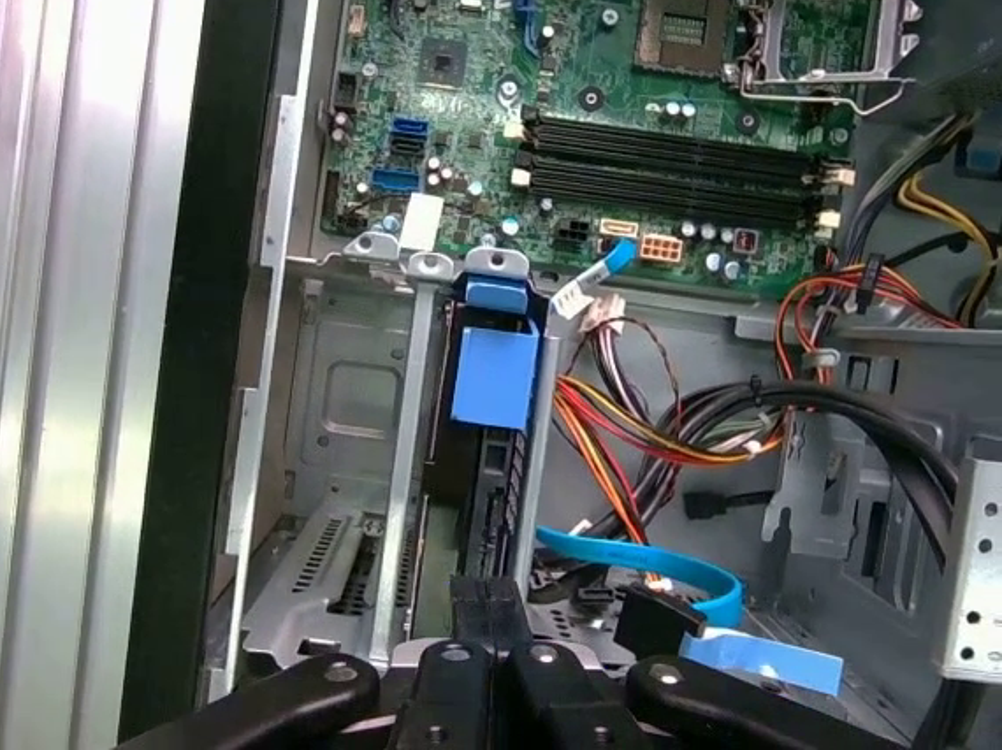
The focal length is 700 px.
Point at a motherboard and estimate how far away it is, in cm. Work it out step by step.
Pixel: (547, 64)
Edge pixels: (342, 50), (854, 106)
Size in pixels = √((854 − 342)² + (106 − 50)²) = 515 px
Real size ≈ 24.5 cm
Depth = focal length × real size ÷ size in pixels = 700 × 24.5 ÷ 515 = 33.3 cm
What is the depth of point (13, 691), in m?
0.358
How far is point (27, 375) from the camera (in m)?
0.351
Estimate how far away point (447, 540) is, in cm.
19.8
